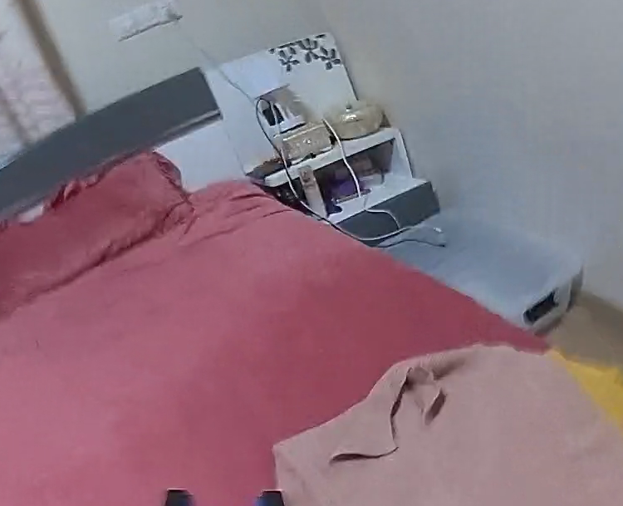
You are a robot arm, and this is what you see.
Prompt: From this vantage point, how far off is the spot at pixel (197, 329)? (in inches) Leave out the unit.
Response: 36.0

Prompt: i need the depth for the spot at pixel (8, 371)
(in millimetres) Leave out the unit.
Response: 1007

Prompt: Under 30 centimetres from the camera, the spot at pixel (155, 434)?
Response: No

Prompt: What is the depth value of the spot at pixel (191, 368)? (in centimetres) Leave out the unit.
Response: 80.1

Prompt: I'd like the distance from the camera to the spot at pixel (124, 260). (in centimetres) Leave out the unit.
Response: 143.0

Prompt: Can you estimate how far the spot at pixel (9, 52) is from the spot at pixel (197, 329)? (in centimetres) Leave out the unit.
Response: 140.2

